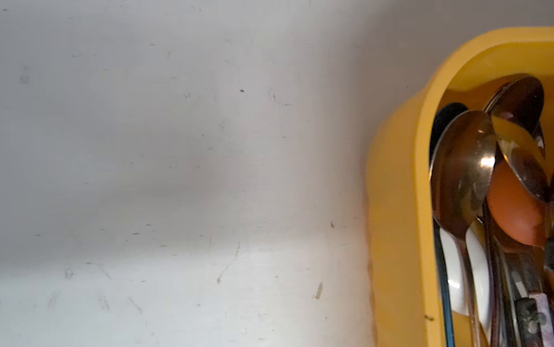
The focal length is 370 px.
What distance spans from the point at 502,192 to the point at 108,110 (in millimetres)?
189

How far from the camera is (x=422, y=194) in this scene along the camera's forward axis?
0.131m

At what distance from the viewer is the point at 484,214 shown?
18.7 cm

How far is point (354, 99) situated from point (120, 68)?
116mm

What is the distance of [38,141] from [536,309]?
249 millimetres

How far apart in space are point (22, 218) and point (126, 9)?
0.099m

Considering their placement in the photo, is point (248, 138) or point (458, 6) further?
point (458, 6)

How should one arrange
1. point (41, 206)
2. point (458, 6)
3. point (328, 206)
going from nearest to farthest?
point (41, 206) → point (328, 206) → point (458, 6)

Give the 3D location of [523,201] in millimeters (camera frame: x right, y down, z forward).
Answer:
(119, 13, 180)

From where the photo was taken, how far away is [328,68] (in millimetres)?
197

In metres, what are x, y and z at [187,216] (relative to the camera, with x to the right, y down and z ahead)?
(-0.042, 0.019, 0.174)

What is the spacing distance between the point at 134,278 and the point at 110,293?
12 millimetres

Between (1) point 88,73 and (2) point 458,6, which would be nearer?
(1) point 88,73

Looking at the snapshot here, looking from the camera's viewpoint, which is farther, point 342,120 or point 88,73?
point 342,120

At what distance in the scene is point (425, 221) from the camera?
0.426 ft

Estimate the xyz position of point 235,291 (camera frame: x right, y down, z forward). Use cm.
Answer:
(-2.0, 5.3, 17.6)

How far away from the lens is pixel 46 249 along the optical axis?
15.8 cm

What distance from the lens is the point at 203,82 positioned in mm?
181

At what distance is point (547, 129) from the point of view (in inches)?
7.88

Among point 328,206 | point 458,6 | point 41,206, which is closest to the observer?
point 41,206

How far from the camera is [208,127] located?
180 millimetres

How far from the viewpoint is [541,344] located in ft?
0.603

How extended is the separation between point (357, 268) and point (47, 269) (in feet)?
0.477
